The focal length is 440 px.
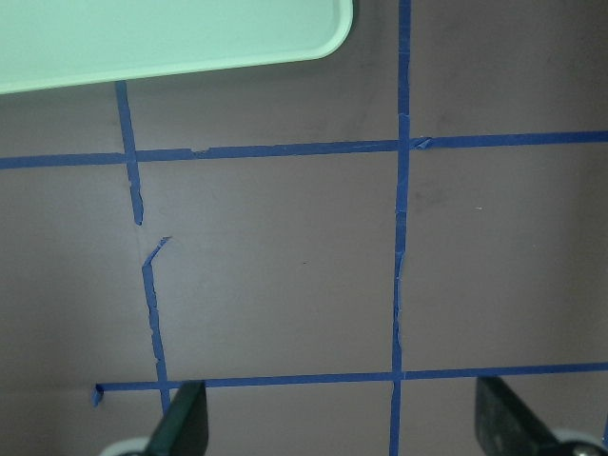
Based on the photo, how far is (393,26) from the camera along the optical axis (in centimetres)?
36.6

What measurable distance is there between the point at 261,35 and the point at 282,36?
0.057ft

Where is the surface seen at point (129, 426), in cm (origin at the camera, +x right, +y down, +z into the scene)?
(-18.9, 21.6, 47.7)

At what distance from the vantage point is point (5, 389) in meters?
0.461

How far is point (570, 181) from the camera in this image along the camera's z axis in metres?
0.406

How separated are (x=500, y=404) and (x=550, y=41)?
35.4cm

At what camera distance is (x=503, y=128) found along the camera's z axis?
0.391m

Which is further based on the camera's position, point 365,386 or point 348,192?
point 365,386

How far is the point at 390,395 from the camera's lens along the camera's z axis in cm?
47.0

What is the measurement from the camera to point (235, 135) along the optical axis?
0.390 meters

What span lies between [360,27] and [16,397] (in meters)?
0.502

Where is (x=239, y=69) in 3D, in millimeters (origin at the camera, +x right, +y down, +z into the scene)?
(-55, -134, 375)

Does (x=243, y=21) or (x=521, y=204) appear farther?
(x=521, y=204)

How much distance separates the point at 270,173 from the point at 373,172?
0.306 feet

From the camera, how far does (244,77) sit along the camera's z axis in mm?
376

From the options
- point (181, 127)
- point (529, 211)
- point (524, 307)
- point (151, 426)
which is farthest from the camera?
point (151, 426)

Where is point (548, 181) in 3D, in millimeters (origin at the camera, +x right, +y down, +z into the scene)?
(225, -43, 405)

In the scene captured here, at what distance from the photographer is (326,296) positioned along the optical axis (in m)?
0.436

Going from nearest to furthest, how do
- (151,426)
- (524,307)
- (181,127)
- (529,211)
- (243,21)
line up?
(243,21) < (181,127) < (529,211) < (524,307) < (151,426)

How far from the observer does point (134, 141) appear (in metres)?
0.391

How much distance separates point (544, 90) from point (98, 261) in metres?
0.434

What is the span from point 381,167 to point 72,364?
36.9 centimetres

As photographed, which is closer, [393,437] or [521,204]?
[521,204]
